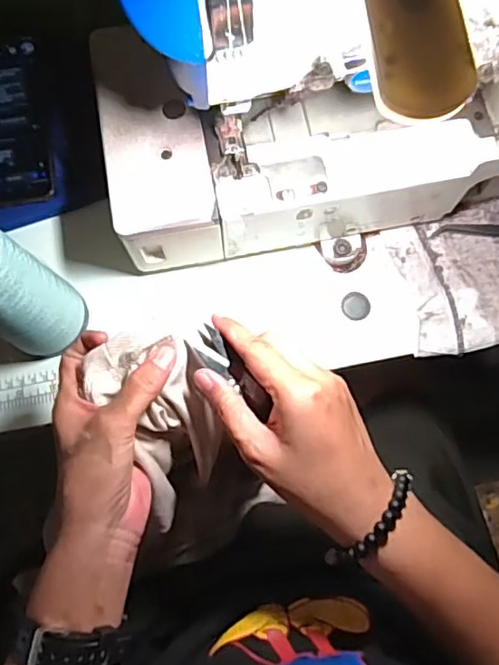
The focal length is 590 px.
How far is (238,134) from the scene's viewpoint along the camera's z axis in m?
0.429

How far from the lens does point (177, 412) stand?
14.87 inches

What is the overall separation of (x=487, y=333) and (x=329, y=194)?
0.193 metres

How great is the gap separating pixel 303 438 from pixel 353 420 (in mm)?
40

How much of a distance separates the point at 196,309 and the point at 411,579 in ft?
0.938

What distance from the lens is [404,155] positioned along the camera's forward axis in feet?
1.418

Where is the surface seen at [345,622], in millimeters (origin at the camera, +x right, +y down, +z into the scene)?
(62, 185, 399)

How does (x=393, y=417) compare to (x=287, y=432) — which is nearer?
(x=287, y=432)

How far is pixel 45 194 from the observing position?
0.505 m

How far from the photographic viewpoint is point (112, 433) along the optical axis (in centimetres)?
33.9

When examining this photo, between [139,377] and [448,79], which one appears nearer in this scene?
[448,79]

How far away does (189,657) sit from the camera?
1.300ft

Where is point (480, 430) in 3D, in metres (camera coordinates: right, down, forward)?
(0.441, 0.182, 1.148)

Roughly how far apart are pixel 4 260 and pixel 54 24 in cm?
28.6

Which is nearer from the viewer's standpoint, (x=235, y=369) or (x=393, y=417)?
(x=235, y=369)

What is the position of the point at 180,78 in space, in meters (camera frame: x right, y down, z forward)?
(-0.041, -0.151, 0.335)

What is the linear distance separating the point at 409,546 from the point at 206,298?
281mm

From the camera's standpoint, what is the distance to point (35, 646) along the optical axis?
327 millimetres

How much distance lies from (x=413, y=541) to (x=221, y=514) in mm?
232

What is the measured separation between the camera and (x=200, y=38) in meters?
0.268

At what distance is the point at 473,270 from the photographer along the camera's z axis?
1.710ft

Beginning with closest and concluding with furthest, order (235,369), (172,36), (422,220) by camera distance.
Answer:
(172,36) < (235,369) < (422,220)

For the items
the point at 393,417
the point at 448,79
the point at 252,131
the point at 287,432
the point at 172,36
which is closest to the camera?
the point at 448,79
